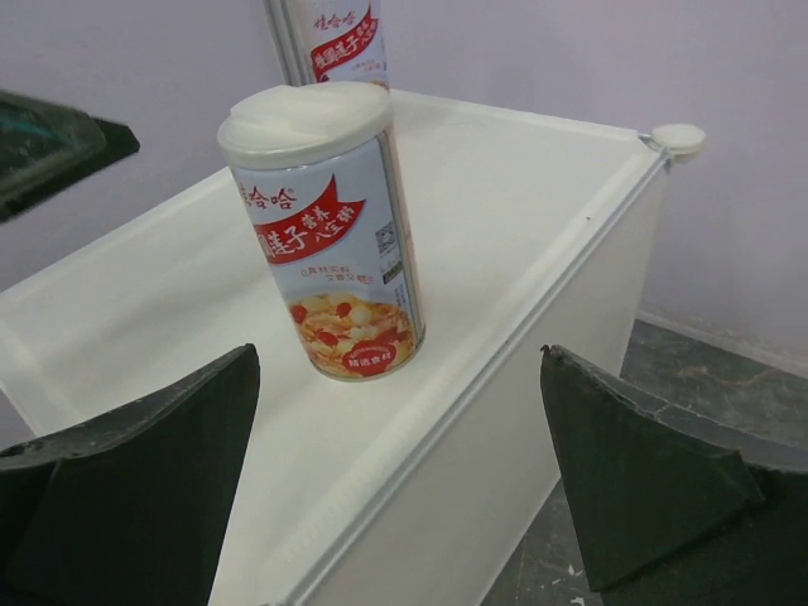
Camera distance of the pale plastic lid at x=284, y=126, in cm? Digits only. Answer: 17.2
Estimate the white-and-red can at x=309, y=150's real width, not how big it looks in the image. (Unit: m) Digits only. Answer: 0.060
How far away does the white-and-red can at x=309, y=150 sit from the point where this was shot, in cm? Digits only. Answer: 16.2
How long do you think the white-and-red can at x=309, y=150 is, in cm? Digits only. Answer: 12.8
